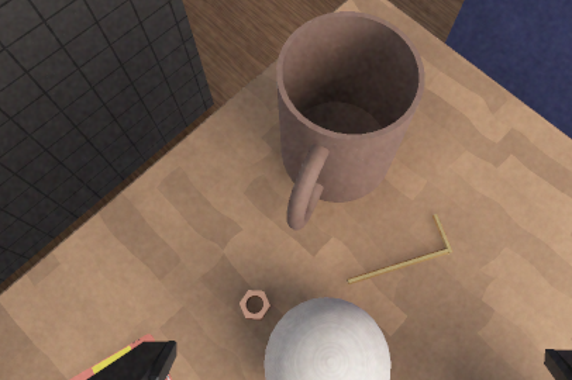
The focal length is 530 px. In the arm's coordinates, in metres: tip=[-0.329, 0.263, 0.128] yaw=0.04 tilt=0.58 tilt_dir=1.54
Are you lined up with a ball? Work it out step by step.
Ball: pixel (327, 356)
Where the gripper would land: (331, 359)
Offset right in the picture ≈ -0.002 m
Offset up in the picture ≈ 0.001 m
Picture right, in the arm's axes = (cos(yaw), sin(yaw)) = (cos(0.04), sin(0.04)) = (0.999, 0.040)
Picture up, in the arm's axes = (-sin(yaw), cos(yaw)) = (-0.040, 0.999)
Move = offset right × picture right + offset up × picture up = -0.002 × (0.999, 0.040) + 0.001 × (-0.040, 0.999) = (-0.002, 0.001) m
Goal = tip + move = (-0.329, 0.263) + (-0.002, 0.001) = (-0.331, 0.264) m
Length of the move = √((-0.002)² + 0.001²) = 0.002 m
Lined up (within 0.02 m)? 0.002 < 0.02, so yes
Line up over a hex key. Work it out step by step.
Hex key: pixel (410, 261)
Where the gripper would land: (331, 359)
Offset right in the picture ≈ 0.054 m
Offset up in the picture ≈ 0.059 m
Picture right, in the arm's axes = (cos(yaw), sin(yaw)) = (cos(0.04), sin(0.04)) = (0.999, 0.040)
Picture up, in the arm's axes = (-sin(yaw), cos(yaw)) = (-0.040, 0.999)
Move = offset right × picture right + offset up × picture up = 0.054 × (0.999, 0.040) + 0.059 × (-0.040, 0.999) = (0.052, 0.061) m
Goal = tip + move = (-0.329, 0.263) + (0.052, 0.061) = (-0.277, 0.324) m
Length of the move = √(0.052² + 0.061²) = 0.080 m
Already lined up (within 0.02 m)? 0.080 ≥ 0.02, so no
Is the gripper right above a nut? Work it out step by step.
Nut: pixel (248, 297)
Where the gripper would land: (331, 359)
Offset right in the picture ≈ -0.046 m
Offset up in the picture ≈ 0.035 m
Picture right, in the arm's axes = (cos(yaw), sin(yaw)) = (cos(0.04), sin(0.04)) = (0.999, 0.040)
Picture up, in the arm's axes = (-sin(yaw), cos(yaw)) = (-0.040, 0.999)
Move = offset right × picture right + offset up × picture up = -0.046 × (0.999, 0.040) + 0.035 × (-0.040, 0.999) = (-0.047, 0.033) m
Goal = tip + move = (-0.329, 0.263) + (-0.047, 0.033) = (-0.376, 0.296) m
Length of the move = √((-0.047)² + 0.033²) = 0.057 m
Lined up (within 0.02 m)? 0.057 ≥ 0.02, so no
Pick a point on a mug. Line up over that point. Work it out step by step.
Mug: pixel (344, 96)
Where the gripper would land: (331, 359)
Offset right in the picture ≈ 0.013 m
Offset up in the picture ≈ 0.171 m
Picture right, in the arm's axes = (cos(yaw), sin(yaw)) = (cos(0.04), sin(0.04)) = (0.999, 0.040)
Picture up, in the arm's axes = (-sin(yaw), cos(yaw)) = (-0.040, 0.999)
Move = offset right × picture right + offset up × picture up = 0.013 × (0.999, 0.040) + 0.171 × (-0.040, 0.999) = (0.006, 0.171) m
Goal = tip + move = (-0.329, 0.263) + (0.006, 0.171) = (-0.323, 0.434) m
Length of the move = √(0.006² + 0.171²) = 0.171 m
Already lined up (within 0.02 m)? 0.171 ≥ 0.02, so no
